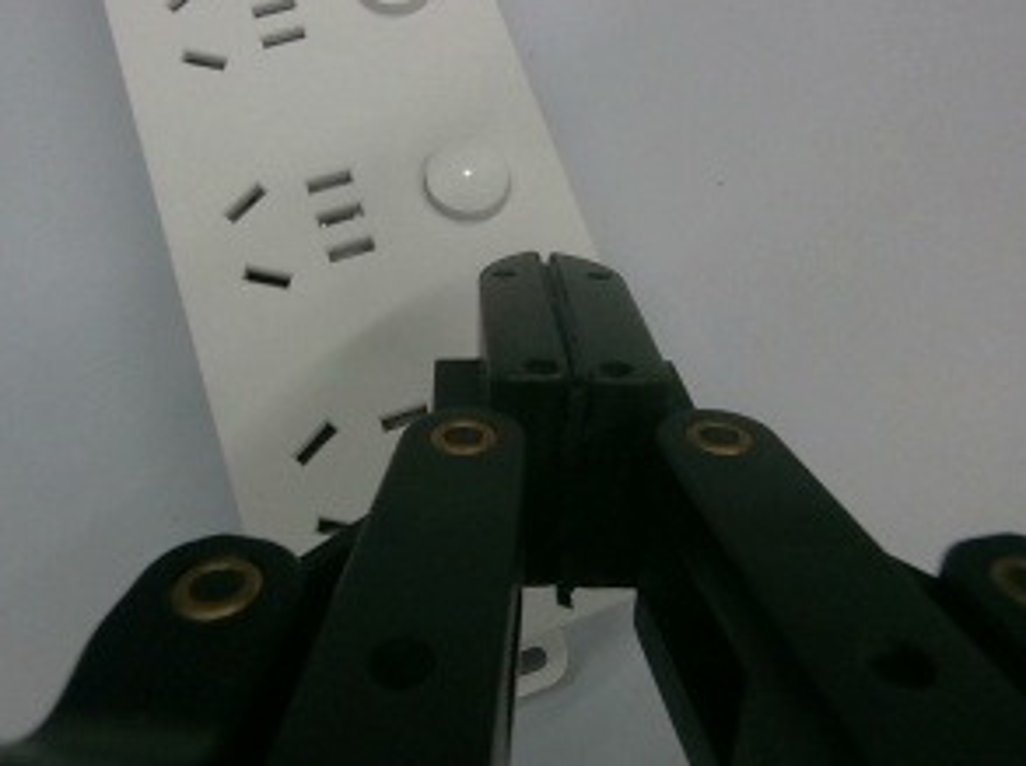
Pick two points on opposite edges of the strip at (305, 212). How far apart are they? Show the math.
Real size ≈ 6.8 cm
Endpoints: (168, 249), (554, 147)
Size in pixels = √((554 - 168)² + (249 - 147)²) = 399 px
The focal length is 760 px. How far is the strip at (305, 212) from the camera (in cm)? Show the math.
Distance = focal length · real size / size in pixels = 760 · 6.8 / 399 = 13.0 cm
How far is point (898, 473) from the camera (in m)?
0.154
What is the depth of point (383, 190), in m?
0.130
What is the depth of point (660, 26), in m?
0.177
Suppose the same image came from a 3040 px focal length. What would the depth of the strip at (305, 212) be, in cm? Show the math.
Distance = focal length · real size / size in pixels = 3040 · 6.8 / 399 = 51.8 cm
